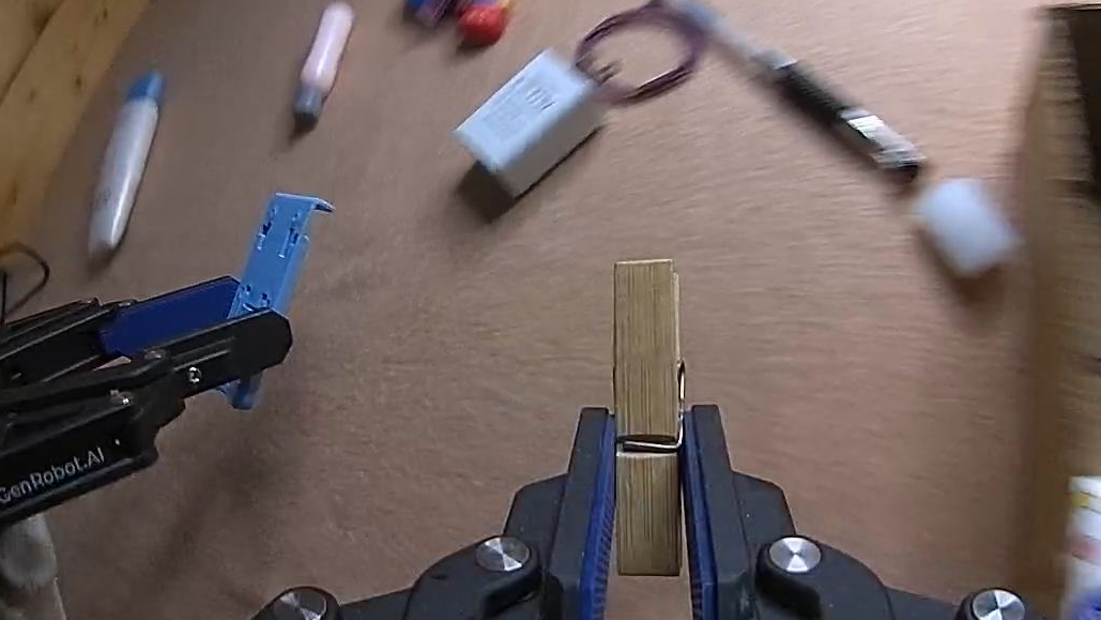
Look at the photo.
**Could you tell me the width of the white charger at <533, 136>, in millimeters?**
52 mm

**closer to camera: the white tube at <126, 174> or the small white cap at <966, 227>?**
The small white cap

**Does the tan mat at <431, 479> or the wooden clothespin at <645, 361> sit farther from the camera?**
The tan mat

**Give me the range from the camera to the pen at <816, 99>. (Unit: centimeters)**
22.8 cm

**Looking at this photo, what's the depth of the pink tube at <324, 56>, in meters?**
0.313 m

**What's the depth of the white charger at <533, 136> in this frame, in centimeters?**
23.6 cm

